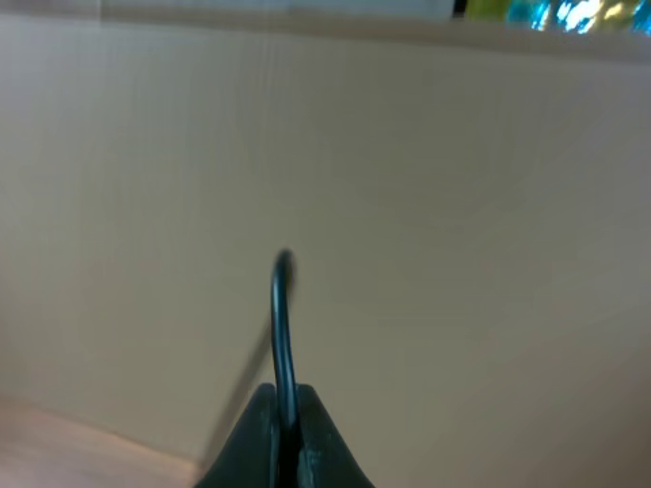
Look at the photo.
the point at (606, 326) depth from viewpoint ... 22.7in
range to the point at (360, 118) ... 22.5in
depth at the point at (31, 452) ... 30.9in
estimated depth of the point at (636, 58) ... 19.8in
the point at (372, 401) depth from viewpoint ... 26.7in
